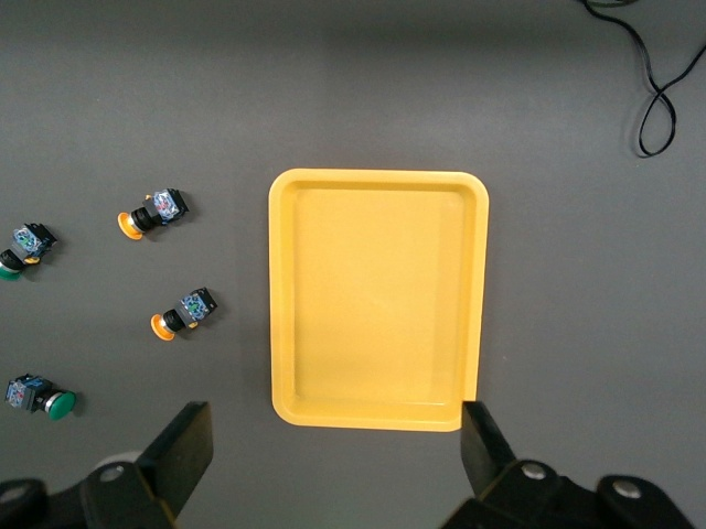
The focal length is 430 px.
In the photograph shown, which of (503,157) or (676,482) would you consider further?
(676,482)

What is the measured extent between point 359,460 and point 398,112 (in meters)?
0.47

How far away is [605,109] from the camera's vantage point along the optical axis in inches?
20.09

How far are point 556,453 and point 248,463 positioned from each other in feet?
1.42

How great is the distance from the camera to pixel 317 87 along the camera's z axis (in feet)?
1.72

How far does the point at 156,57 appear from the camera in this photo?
1.737ft

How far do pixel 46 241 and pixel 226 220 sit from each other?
0.794 ft

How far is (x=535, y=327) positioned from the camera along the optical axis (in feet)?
1.83

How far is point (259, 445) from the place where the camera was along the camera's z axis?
606 millimetres

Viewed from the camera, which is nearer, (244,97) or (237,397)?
(244,97)

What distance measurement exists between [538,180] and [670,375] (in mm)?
314

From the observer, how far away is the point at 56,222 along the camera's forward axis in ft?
1.87

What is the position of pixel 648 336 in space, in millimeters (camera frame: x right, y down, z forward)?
(380, 92, 551)

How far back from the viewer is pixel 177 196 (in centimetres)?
54.3

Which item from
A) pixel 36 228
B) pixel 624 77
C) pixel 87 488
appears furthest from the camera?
pixel 36 228

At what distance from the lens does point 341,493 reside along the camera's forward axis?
0.61 metres

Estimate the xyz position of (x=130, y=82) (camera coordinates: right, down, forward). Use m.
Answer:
(-0.285, -0.233, 0.536)
